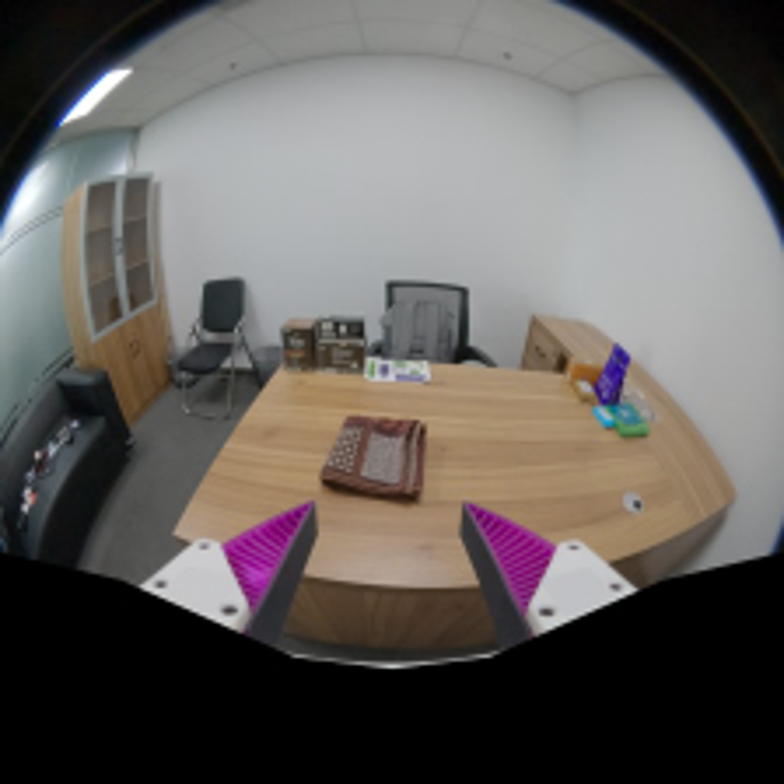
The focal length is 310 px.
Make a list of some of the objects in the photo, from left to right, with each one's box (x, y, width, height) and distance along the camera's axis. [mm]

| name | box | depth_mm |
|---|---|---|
| black office chair | [175, 280, 77, 140] | 2056 |
| brown cardboard box | [280, 318, 35, 53] | 848 |
| brown cardboard box | [315, 340, 49, 34] | 884 |
| brown folded cloth | [322, 416, 105, 81] | 575 |
| white paper booklet | [364, 357, 66, 25] | 947 |
| black office chair | [368, 280, 129, 88] | 1373 |
| gray backpack | [382, 301, 73, 63] | 1347 |
| wooden cabinet | [522, 315, 48, 59] | 1471 |
| orange box | [567, 360, 35, 25] | 913 |
| purple box | [595, 343, 35, 63] | 809 |
| green packet | [606, 402, 45, 36] | 722 |

